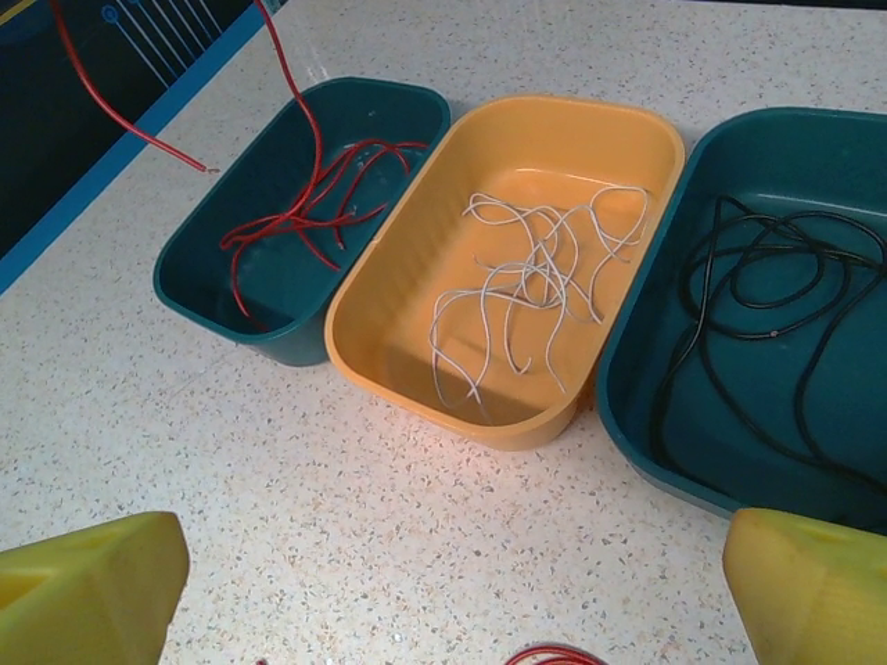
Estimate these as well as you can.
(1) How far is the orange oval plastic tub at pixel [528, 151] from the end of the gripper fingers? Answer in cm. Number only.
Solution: 37.3
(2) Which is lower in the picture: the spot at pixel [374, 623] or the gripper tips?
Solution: the spot at pixel [374, 623]
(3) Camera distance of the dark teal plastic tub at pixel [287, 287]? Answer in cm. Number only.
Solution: 44.1
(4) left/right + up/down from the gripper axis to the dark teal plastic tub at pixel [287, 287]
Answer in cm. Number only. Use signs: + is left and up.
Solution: (+13.2, -8.6)
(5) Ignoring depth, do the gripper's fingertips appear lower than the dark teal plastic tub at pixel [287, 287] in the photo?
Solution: yes
